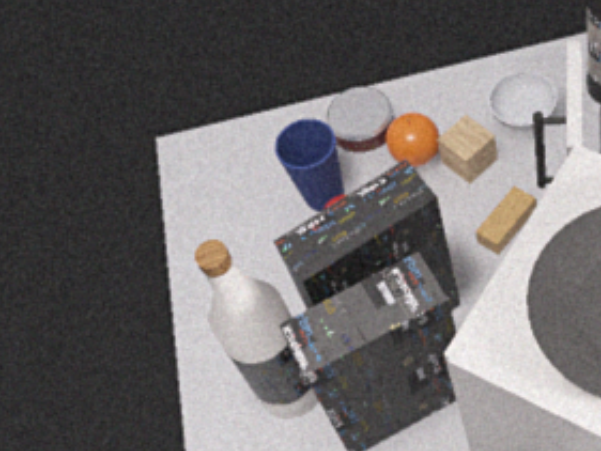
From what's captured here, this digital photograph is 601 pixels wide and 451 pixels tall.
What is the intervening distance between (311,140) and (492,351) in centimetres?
49.7

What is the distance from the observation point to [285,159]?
4.191 ft

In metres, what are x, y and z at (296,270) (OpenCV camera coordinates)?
(-0.004, 0.043, 1.013)

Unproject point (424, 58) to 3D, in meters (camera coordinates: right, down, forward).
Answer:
(0.270, -0.362, 2.305)

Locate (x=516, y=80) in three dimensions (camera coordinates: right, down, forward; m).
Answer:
(0.275, -0.186, 1.339)

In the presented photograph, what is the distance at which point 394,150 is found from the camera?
1.29 metres

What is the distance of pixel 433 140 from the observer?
1285mm

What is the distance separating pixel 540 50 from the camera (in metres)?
1.38

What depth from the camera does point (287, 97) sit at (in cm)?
233.2

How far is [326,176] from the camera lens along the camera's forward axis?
1.25 meters

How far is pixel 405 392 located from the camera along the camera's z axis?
42.24 inches

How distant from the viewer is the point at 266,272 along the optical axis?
1.29m

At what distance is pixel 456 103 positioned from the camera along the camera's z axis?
136.5 centimetres
